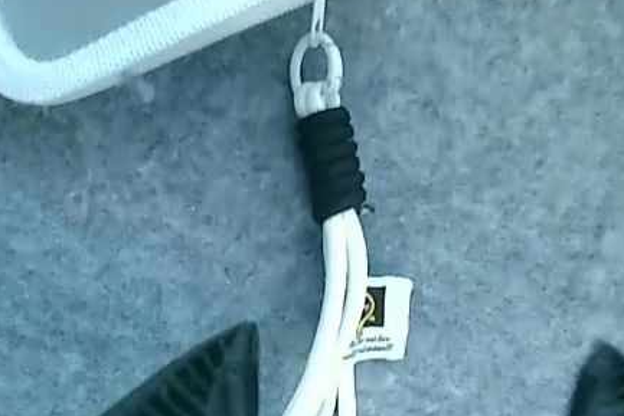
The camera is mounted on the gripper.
(1) How much does the black wrap measure along its longest side? No need to be exact.
Solution: 3 cm
(2) Is the black wrap's width under 4 cm?
Solution: yes
